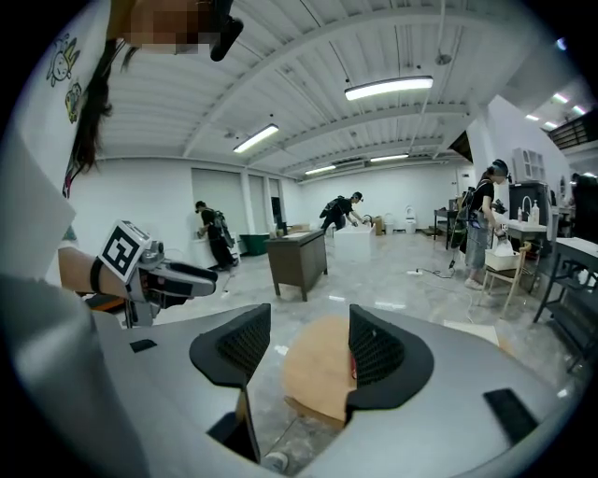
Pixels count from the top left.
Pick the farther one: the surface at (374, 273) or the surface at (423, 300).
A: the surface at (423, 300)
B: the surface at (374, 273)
B: the surface at (374, 273)
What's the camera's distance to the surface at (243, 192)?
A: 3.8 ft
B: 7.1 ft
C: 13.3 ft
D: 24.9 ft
C: 13.3 ft
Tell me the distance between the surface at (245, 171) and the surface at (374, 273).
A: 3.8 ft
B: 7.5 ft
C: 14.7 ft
C: 14.7 ft
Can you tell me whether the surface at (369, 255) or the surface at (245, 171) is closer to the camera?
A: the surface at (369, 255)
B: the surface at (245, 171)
A: the surface at (369, 255)
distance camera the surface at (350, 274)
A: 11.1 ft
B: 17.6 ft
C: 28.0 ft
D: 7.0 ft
D: 7.0 ft
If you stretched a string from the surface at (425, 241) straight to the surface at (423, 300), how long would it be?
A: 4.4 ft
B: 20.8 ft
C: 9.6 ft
C: 9.6 ft
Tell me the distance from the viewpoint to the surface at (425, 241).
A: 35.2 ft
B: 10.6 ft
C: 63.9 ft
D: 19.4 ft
B: 10.6 ft
